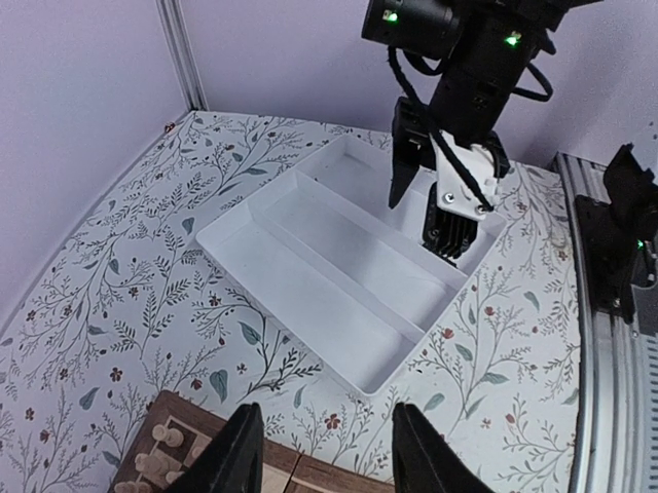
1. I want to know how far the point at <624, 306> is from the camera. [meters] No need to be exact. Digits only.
0.31
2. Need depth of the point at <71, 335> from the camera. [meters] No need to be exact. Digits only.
0.35
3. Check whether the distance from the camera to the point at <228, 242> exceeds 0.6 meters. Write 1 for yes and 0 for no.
0
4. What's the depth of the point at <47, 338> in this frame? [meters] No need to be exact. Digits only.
0.34
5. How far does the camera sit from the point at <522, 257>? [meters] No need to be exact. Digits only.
0.38
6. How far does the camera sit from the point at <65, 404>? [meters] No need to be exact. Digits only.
0.29
